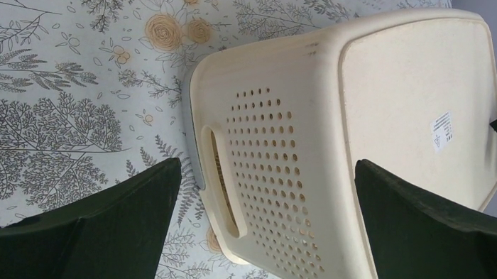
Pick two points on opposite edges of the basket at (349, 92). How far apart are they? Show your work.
Physical size ≈ 35.6 cm
Edge pixels: (200, 193), (489, 126)
Size in pixels = √((489 - 200)² + (193 - 126)²) = 297 px
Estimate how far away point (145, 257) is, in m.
0.11
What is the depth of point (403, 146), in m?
0.25
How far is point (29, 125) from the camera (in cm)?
25.2
